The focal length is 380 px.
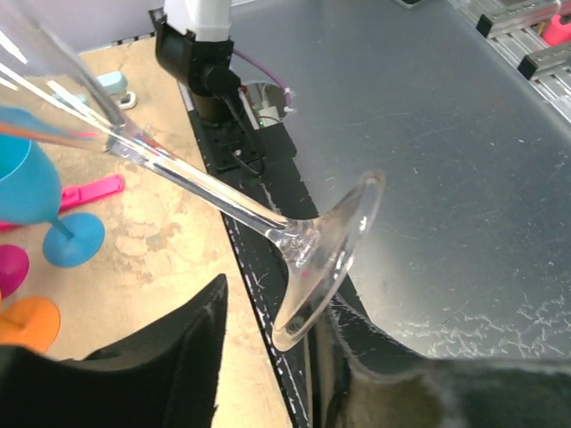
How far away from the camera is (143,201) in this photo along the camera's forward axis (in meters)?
0.502

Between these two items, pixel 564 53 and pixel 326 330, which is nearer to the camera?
pixel 326 330

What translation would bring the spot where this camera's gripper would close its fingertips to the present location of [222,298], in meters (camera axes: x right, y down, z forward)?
(-0.016, 0.001, -0.023)

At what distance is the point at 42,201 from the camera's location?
0.368 metres

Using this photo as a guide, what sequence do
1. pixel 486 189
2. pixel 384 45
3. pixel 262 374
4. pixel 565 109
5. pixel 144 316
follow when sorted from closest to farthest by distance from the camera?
1. pixel 262 374
2. pixel 144 316
3. pixel 486 189
4. pixel 565 109
5. pixel 384 45

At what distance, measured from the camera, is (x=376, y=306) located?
0.417 meters

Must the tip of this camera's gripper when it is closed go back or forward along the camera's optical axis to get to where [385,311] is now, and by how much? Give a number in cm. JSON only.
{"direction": "forward", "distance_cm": 26.6}

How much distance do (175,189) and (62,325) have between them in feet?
0.670

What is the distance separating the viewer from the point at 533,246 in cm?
44.6

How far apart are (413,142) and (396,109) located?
65 mm

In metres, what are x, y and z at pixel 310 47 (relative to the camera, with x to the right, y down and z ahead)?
(0.042, -0.276, 0.636)

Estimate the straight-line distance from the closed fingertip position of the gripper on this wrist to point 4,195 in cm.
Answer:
30.5

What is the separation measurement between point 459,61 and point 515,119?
137 millimetres

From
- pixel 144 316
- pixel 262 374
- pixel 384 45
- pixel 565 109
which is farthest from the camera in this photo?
pixel 384 45

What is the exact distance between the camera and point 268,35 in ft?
2.149

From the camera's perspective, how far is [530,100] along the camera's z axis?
564 millimetres

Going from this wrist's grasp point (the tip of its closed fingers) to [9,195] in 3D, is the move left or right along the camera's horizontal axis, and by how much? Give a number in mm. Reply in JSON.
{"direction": "left", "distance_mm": 236}

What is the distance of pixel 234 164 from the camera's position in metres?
0.514

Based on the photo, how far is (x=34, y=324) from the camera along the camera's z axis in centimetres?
42.2

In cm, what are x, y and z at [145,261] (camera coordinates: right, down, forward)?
(-16.7, 5.7, 46.0)

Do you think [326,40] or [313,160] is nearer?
[313,160]

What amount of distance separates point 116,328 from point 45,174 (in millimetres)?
178

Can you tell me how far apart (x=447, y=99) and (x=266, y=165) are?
0.294 meters

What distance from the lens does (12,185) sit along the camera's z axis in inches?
13.04

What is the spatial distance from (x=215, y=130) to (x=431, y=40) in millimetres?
397

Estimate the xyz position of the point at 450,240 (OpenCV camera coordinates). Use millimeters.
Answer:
(197, 31, 453)
